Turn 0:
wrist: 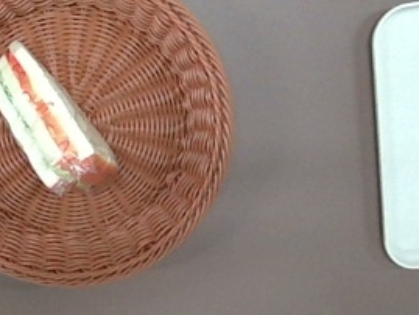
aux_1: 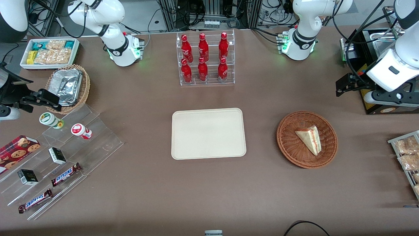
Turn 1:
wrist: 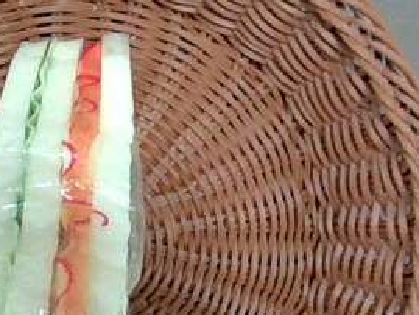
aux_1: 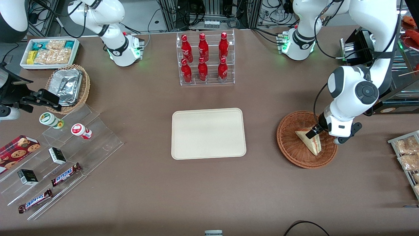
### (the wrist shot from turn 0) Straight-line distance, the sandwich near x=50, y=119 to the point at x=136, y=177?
~13cm.

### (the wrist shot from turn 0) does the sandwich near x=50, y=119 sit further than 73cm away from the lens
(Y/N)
N.

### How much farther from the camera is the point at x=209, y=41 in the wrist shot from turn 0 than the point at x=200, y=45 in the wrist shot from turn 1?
26cm.

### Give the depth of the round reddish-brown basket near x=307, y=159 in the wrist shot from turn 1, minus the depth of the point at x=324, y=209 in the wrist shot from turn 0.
-35cm.

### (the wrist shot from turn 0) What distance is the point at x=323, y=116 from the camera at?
~62cm.

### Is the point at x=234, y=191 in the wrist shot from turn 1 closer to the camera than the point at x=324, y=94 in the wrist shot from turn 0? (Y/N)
Y.

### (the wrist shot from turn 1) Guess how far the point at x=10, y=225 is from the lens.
~18cm.

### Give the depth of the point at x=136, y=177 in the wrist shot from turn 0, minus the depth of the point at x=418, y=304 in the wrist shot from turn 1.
34cm.

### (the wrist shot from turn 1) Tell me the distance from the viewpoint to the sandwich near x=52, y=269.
~18cm.

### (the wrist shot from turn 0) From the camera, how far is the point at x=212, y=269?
~63cm.

